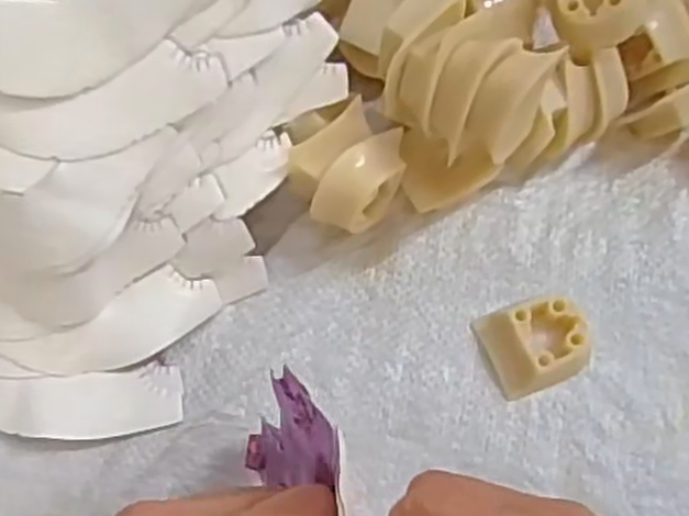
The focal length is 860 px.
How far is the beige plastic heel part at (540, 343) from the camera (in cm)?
36.4
